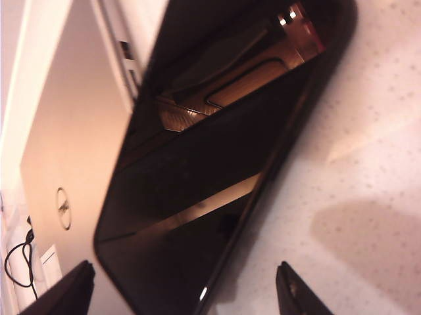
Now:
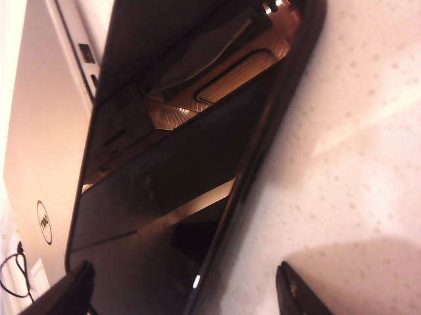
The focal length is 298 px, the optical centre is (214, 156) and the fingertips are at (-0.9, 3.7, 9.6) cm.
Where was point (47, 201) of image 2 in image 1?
[69, 188]
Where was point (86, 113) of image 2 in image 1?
[124, 104]
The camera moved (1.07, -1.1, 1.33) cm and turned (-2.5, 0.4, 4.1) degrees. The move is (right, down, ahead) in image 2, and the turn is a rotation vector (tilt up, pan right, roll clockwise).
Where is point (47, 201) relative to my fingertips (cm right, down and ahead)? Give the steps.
Match in image 1: (69, 188)
Lens distortion: small
Corrected for the turn = (69, 188) rotated by (2.5, -0.4, -4.1) degrees = (69, 185)
Shift in x = 69 − 47 = 22 px
Pixels from centre = 69 − 214 = -145 px
Depth = (focal length × move right − pixels from centre × move ahead) / shift = (298 × 1.07 − (-145) × 1.33) / 22 = (318.86 − (-192.85)) / 22 = 511.71 / 22 = 23.3 cm
Right of the camera ≈ -12.9 cm
Down from the camera ≈ 3.5 cm
From the fingertips = (right, down, depth) − fingertips = (-12.9, 3.5, 23.3) − (-0.9, 3.7, 9.6) = (-12.0, -0.2, 13.7) cm
If I closed now, would that point be between the fingertips? no
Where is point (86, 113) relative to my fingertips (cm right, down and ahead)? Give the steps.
Match in image 1: (124, 104)
Lens distortion: small
Corrected for the turn = (124, 104) rotated by (2.5, -0.4, -4.1) degrees = (117, 97)
Shift in x = 117 − 86 = 31 px
Pixels from centre = 117 − 214 = -97 px
Depth = (focal length × move right − pixels from centre × move ahead) / shift = (298 × 1.07 − (-97) × 1.33) / 31 = (318.86 − (-129.01)) / 31 = 447.87 / 31 = 14.4 cm
Right of the camera = (x − centre x) × depth / focal length = (86 − 214) × 14.4 / 298 = -6.2 cm
Down from the camera = (y − centre y) × depth / focal length = (113 − 156) × 14.4 / 298 = -2.1 cm
From the fingertips = (right, down, depth) − fingertips = (-6.2, -2.1, 14.4) − (-0.9, 3.7, 9.6) = (-5.3, -5.8, 4.8) cm
If I closed now, would that point be between the fingertips? no
